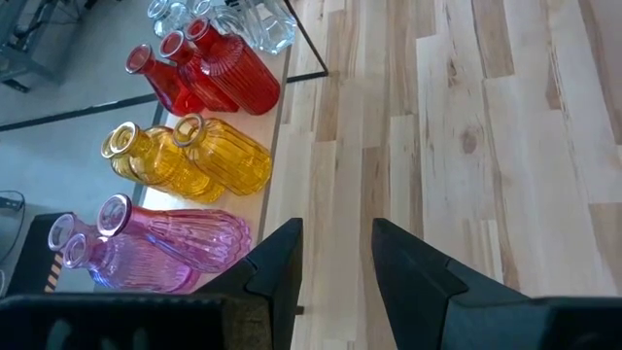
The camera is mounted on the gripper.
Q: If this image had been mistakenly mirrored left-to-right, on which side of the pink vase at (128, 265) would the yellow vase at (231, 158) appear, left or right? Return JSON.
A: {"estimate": "left"}
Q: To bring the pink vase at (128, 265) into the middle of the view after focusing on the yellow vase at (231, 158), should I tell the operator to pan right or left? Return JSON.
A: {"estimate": "left"}
